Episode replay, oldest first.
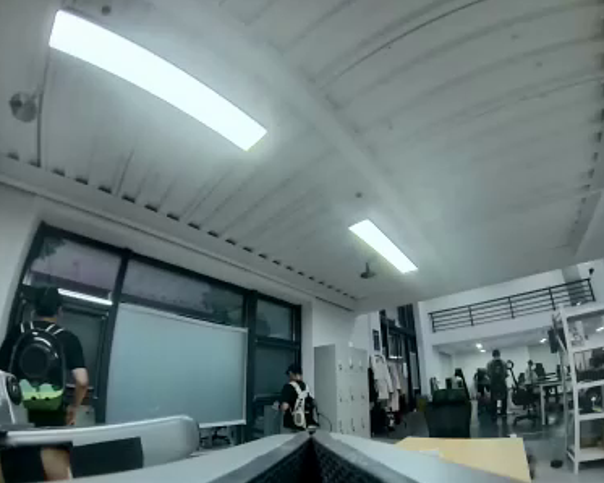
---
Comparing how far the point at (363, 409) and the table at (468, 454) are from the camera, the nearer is the table at (468, 454).
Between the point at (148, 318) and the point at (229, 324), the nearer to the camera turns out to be the point at (148, 318).
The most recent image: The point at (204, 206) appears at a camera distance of 2.3 meters.
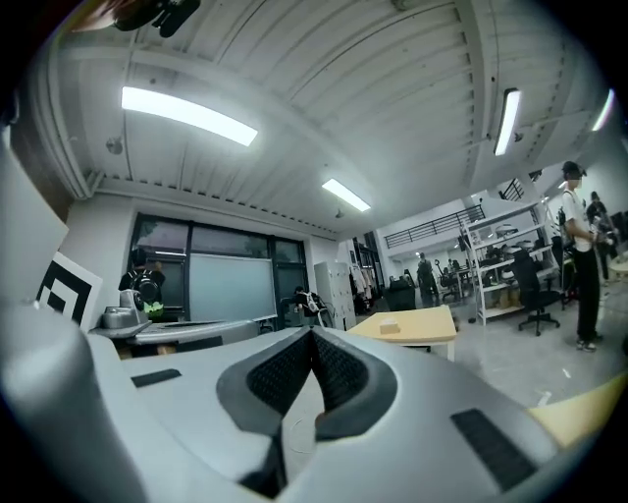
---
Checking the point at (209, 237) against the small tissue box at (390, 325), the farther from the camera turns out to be the point at (209, 237).
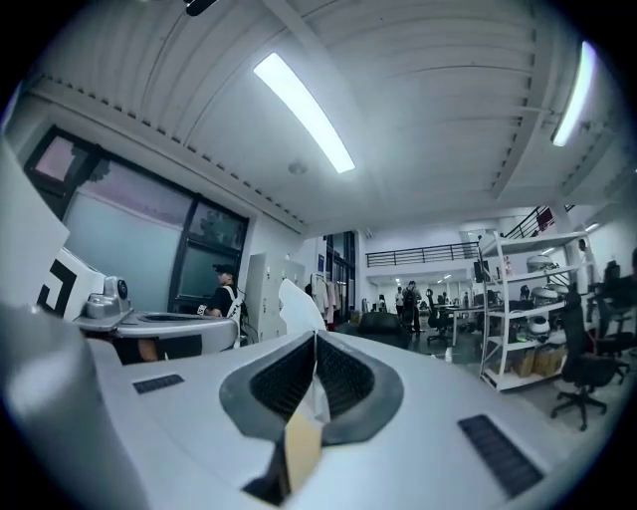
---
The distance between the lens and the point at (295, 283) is 2.4 meters.
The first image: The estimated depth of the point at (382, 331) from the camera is 5.2 meters.
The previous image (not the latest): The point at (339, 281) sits 3.4 meters from the camera.
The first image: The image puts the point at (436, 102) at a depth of 1.4 meters.
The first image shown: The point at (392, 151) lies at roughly 1.7 meters from the camera.
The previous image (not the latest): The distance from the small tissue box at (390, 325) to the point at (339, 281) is 2.3 meters.
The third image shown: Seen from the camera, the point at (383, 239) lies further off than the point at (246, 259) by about 3.2 meters.
